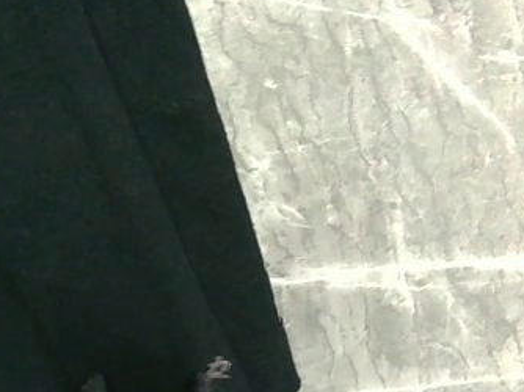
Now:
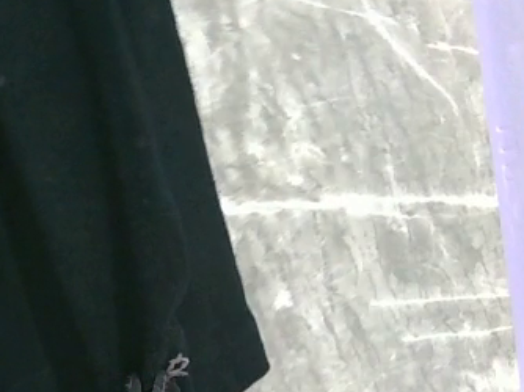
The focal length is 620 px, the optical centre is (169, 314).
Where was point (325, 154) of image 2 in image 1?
[303, 215]
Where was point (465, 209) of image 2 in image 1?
[502, 274]
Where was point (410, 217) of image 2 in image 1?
[419, 288]
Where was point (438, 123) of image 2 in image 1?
[481, 164]
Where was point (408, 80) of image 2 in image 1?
[443, 109]
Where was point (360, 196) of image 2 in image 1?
[349, 266]
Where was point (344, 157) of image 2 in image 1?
[331, 217]
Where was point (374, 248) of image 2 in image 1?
[361, 328]
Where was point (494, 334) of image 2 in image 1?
out of view
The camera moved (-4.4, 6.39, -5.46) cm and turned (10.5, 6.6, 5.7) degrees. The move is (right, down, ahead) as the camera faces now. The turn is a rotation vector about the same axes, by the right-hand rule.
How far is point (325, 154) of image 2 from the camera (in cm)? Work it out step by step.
Same point in image 1: (303, 215)
Lens distortion: small
With the camera's turn undone = (303, 215) rotated by (-10.5, -6.6, -5.7) degrees = (224, 321)
Shift in y = 321 - 154 = 167 px
Pixels from centre = 321 - 314 = 7 px
Depth = (focal length · move down - pixels from centre · move ahead) / shift = (620 · 6.39 - 7 · (-5.46)) / 167 = (3961.8 - (-38.22)) / 167 = 4000.02 / 167 = 24.0 cm
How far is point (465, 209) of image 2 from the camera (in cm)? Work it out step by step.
Same point in image 1: (502, 274)
Lens distortion: small
With the camera's turn undone = (502, 274) rotated by (-10.5, -6.6, -5.7) degrees = (415, 359)
Shift in y = 359 - 209 = 150 px
Pixels from centre = 359 - 314 = 45 px
Depth = (focal length · move down - pixels from centre · move ahead) / shift = (620 · 6.39 - 45 · (-5.46)) / 150 = (3961.8 - (-245.7)) / 150 = 4207.5 / 150 = 28.1 cm
